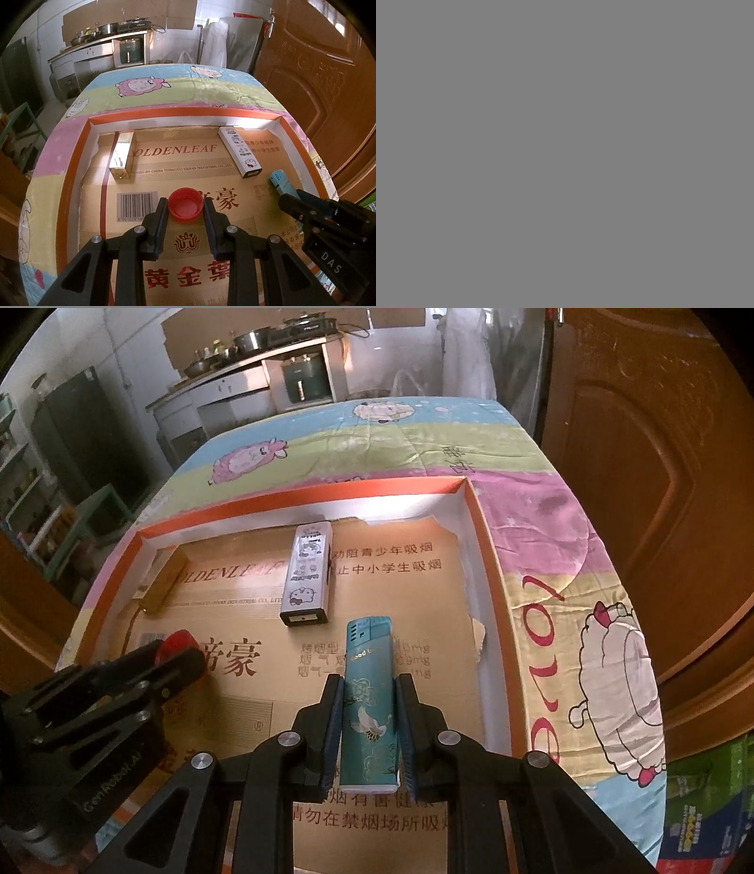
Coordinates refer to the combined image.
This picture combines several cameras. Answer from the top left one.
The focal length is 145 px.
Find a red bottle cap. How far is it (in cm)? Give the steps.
Position in the image: (186, 208)
Endpoints: (185, 187), (185, 223)
Size in the image = 223 − 187 = 36 px
True size ≈ 3.0 cm
Distance = focal length × true size / size in the image = 145 × 3.0 / 36 = 12.1 cm
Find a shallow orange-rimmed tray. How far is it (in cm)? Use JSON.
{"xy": [70, 169], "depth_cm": 11.4}
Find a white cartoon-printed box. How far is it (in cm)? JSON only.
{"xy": [239, 152], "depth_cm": 16.0}
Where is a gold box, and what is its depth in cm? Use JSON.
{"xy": [121, 158], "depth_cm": 13.4}
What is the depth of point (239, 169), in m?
0.16
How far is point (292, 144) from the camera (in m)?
0.18
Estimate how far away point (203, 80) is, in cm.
31.2
